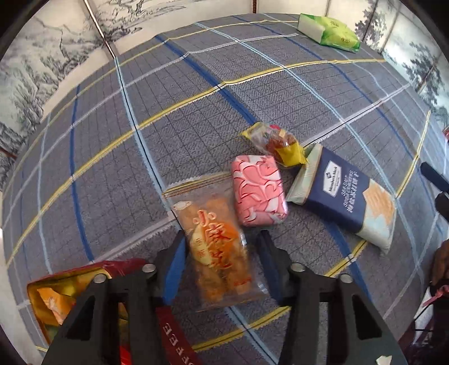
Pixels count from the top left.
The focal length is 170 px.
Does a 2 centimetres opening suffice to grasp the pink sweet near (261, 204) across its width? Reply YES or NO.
NO

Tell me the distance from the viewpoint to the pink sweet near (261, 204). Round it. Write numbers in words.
eleven centimetres

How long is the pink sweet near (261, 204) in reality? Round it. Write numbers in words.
five centimetres

